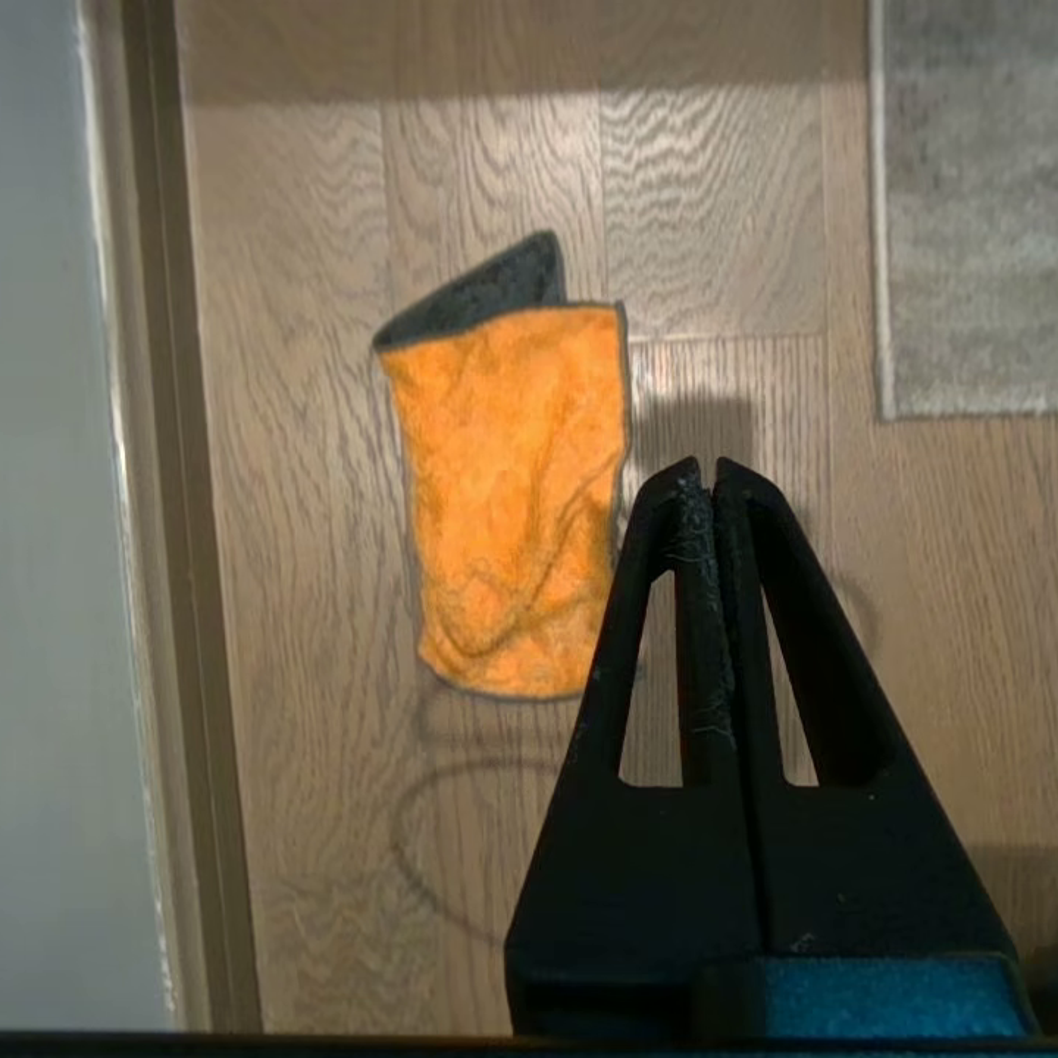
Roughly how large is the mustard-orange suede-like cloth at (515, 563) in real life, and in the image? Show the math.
Physical span ≈ 22.3 cm
Edges: (499, 317), (524, 697)
Apparent span = √((524 − 499)² + (697 − 317)²) = 381 px
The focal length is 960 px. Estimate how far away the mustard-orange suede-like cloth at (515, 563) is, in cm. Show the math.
Depth = focal length × physical span / apparent span = 960 × 22.3 / 381 = 56.2 cm
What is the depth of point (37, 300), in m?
0.440
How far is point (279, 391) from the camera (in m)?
0.567
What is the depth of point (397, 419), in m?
0.568
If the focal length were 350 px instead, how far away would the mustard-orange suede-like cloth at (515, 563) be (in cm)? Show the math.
Depth = focal length × physical span / apparent span = 350 × 22.3 / 381 = 20.5 cm
